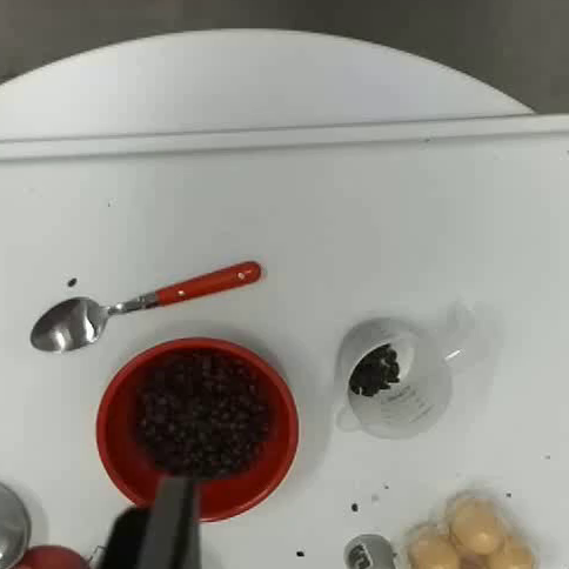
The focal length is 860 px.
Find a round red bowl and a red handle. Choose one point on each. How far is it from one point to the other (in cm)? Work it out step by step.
Round red bowl: pixel (228, 494), depth ≈ 76.0 cm
Red handle: pixel (239, 274), depth ≈ 70.1 cm
Offset across the image ≈ 18.5 cm
Depth offset = 76.0 - 70.1 = 5.9 cm
Total distance = √(offset across the image² + depth offset²) = √(18.5² + 5.9²) = 19.4 cm
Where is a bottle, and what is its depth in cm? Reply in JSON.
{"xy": [369, 550], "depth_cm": 80.7}
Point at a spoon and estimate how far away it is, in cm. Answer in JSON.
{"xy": [72, 323], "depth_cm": 71.5}
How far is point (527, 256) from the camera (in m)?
0.720
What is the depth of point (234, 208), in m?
0.688
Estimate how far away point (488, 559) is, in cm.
76.8
